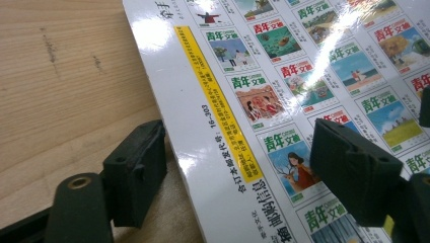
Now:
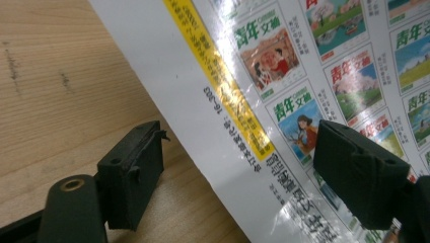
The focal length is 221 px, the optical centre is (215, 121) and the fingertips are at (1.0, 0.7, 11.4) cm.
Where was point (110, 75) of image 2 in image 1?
[137, 56]
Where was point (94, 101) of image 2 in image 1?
[124, 81]
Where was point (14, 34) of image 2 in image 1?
[49, 21]
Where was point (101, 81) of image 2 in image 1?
[130, 62]
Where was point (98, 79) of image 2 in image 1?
[127, 60]
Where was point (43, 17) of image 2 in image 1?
[73, 3]
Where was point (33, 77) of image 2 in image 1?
[69, 60]
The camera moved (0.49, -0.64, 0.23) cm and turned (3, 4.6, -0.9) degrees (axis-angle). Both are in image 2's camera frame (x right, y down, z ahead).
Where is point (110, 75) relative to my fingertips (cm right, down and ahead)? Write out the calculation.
Same point in image 1: (137, 56)
Lens distortion: small
With the camera's turn undone = (137, 56) rotated by (-3, -4.6, 0.9) degrees = (119, 65)
Shift in y = 65 - 75 = -10 px
Pixels from centre = 65 - 121 = -56 px
Depth = (focal length * move down - pixels from centre * move ahead) / shift = (221 * (-0.64) - (-56) * 0.23) / (-10) = (-141.44 - (-12.88)) / (-10) = -128.56 / (-10) = 12.9 cm
Right of the camera = (x - centre x) * depth / focal length = (110 - 215) * 12.9 / 221 = -6.1 cm
Down from the camera = (y - centre y) * depth / focal length = (75 - 121) * 12.9 / 221 = -2.7 cm
Offset = (right, down, depth) - fingertips = (-6.1, -2.7, 12.9) - (1.0, 0.7, 11.4) = (-7.1, -3.4, 1.5) cm
Between the fingers? no
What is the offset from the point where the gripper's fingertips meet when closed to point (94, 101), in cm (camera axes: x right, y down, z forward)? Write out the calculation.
Same point in image 1: (124, 81)
Lens distortion: small
With the camera's turn undone = (124, 81) rotated by (-3, -4.6, 0.9) degrees = (104, 90)
Shift in y = 90 - 101 = -11 px
Pixels from centre = 90 - 121 = -31 px
Depth = (focal length * move down - pixels from centre * move ahead) / shift = (221 * (-0.64) - (-31) * 0.23) / (-11) = (-141.44 - (-7.13)) / (-11) = -134.31 / (-11) = 12.2 cm
Right of the camera = (x - centre x) * depth / focal length = (94 - 215) * 12.2 / 221 = -6.7 cm
Down from the camera = (y - centre y) * depth / focal length = (101 - 121) * 12.2 / 221 = -1.1 cm
Offset = (right, down, depth) - fingertips = (-6.7, -1.1, 12.2) - (1.0, 0.7, 11.4) = (-7.7, -1.8, 0.8) cm
Between the fingers? no
